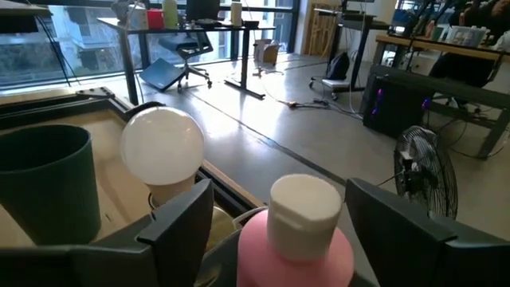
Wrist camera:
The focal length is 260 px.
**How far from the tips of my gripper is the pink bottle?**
27 mm

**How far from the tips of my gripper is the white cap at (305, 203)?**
18 mm

